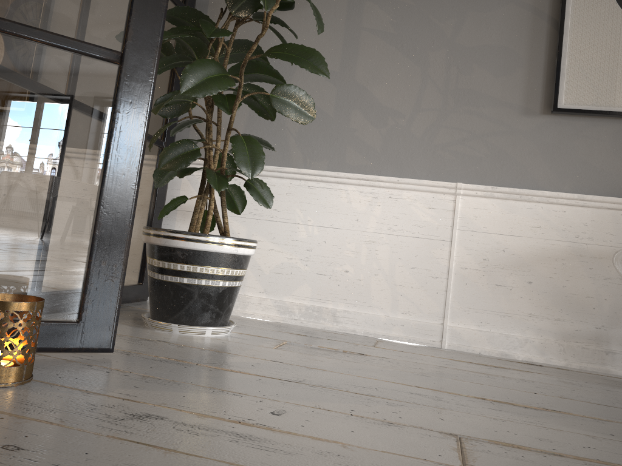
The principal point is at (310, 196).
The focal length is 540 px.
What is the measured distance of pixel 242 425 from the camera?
854 millimetres

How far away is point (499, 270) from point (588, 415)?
30.4 inches

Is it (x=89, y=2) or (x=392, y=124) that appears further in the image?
(x=392, y=124)

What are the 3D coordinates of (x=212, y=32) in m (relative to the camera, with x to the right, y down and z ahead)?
(-0.28, -0.47, 1.55)

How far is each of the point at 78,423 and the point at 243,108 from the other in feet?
5.26

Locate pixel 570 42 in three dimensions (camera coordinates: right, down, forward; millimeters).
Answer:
(943, -558, 1951)

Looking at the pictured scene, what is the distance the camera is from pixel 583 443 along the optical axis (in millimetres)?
975

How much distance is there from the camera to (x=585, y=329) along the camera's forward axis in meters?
1.85

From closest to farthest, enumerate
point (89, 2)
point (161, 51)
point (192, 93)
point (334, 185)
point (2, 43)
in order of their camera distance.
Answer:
1. point (2, 43)
2. point (89, 2)
3. point (192, 93)
4. point (161, 51)
5. point (334, 185)

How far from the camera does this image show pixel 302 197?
2.11m

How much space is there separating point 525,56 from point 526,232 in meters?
0.66

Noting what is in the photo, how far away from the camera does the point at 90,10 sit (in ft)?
3.85

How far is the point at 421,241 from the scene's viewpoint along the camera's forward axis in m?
2.00

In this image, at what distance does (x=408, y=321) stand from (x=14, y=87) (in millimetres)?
1460

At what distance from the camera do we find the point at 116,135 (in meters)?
1.19

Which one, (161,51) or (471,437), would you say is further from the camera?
(161,51)

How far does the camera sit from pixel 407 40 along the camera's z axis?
211cm

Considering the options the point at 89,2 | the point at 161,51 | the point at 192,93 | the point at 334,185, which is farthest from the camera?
the point at 334,185

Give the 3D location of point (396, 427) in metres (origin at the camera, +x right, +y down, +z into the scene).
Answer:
(0.15, 0.40, 0.94)

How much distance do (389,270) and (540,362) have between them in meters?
0.60

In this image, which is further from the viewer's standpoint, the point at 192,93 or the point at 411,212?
the point at 411,212

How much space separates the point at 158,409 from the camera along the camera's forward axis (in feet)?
2.87

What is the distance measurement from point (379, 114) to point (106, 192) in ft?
3.95
